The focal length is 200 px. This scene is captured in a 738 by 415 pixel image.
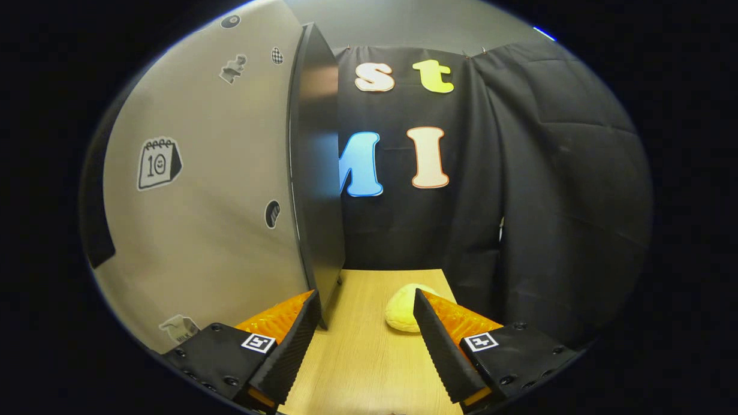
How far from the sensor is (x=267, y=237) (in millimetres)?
244

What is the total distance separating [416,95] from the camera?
0.761m

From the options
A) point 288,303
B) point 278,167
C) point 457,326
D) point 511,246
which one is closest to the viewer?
point 457,326

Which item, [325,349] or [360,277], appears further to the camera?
[360,277]

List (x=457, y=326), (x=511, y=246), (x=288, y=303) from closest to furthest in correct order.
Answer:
(x=457, y=326) < (x=288, y=303) < (x=511, y=246)

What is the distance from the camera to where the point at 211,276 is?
0.136 metres

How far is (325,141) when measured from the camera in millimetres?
457

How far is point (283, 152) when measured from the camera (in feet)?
0.930

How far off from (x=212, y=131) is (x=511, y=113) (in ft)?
3.243

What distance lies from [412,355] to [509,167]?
822 mm

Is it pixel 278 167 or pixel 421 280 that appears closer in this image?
pixel 278 167

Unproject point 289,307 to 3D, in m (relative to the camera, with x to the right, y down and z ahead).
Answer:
(-0.054, 0.077, 0.107)

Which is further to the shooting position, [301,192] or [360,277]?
[360,277]

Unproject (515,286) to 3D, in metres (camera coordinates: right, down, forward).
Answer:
(0.595, 0.350, 0.545)

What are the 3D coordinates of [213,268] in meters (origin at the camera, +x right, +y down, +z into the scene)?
(-0.161, 0.069, 0.141)

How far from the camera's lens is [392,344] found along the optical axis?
1.161 ft

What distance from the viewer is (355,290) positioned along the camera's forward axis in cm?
61.8

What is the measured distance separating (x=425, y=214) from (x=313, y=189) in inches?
22.18

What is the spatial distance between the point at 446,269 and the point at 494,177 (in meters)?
0.534

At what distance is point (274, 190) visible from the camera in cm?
26.5

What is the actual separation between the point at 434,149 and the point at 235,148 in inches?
30.51

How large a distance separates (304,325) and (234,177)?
19.2cm

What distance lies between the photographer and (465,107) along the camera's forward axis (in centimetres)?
74.5
